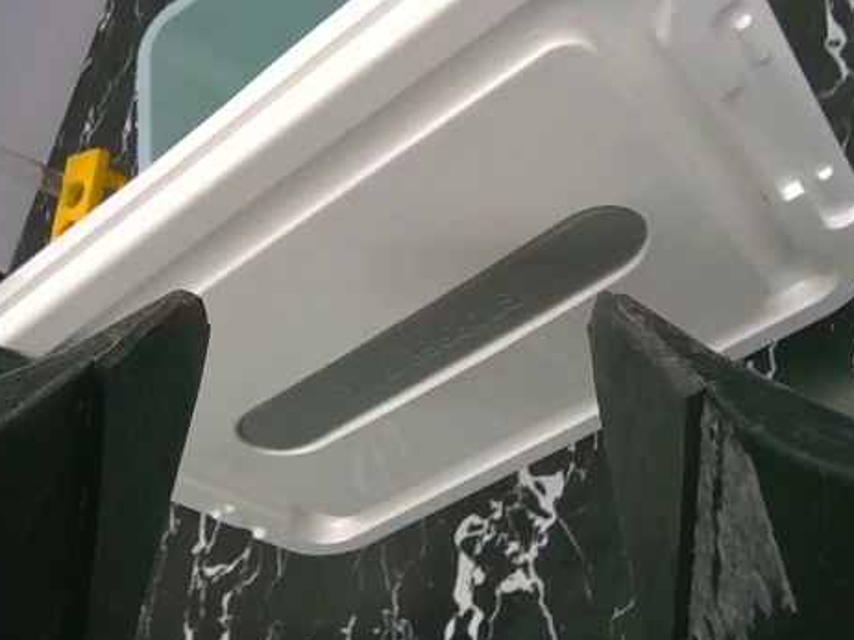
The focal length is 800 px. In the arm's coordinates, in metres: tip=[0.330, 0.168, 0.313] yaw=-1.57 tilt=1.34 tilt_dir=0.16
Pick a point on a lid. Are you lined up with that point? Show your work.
Lid: at (535, 139)
Spot straight below the gripper: (763, 465)
Gap right in the picture ≈ 0.003 m
Gap up in the picture ≈ 0.063 m
Picture right, in the arm's axes = (cos(yaw), sin(yaw)) = (cos(-1.57), sin(-1.57)) = (0.001, -1.000)
Picture up, in the arm's axes = (-sin(yaw), cos(yaw)) = (1.000, 0.001)
Move = gap right × picture right + gap up × picture up = 0.003 × (0.001, -1.000) + 0.063 × (1.000, 0.001) = (0.063, -0.003) m
New position = tip + move = (0.330, 0.168) + (0.063, -0.003) = (0.393, 0.165) m
Distance to move = √(0.063² + (-0.003)²) = 0.063 m
Lined up (within 0.02 m)? 0.063 ≥ 0.02, so no
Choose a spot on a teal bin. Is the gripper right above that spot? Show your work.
Teal bin: at (224, 30)
Spot straight below the gripper: (763, 465)
Gap right in the picture ≈ -0.266 m
Gap up in the picture ≈ 0.283 m
Picture right, in the arm's axes = (cos(yaw), sin(yaw)) = (cos(-1.57), sin(-1.57)) = (0.001, -1.000)
Picture up, in the arm's axes = (-sin(yaw), cos(yaw)) = (1.000, 0.001)
Move = gap right × picture right + gap up × picture up = -0.266 × (0.001, -1.000) + 0.283 × (1.000, 0.001) = (0.283, 0.266) m
New position = tip + move = (0.330, 0.168) + (0.283, 0.266) = (0.613, 0.434) m
Distance to move = √(0.283² + 0.266²) = 0.388 m
Lined up (within 0.02 m)? 0.388 ≥ 0.02, so no
